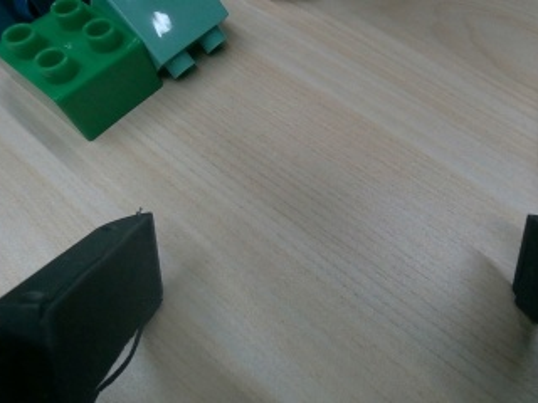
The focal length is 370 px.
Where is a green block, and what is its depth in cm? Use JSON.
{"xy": [74, 54], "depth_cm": 10.9}
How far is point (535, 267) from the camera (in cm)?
7.7
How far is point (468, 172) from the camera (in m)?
0.113
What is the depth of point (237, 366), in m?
0.089
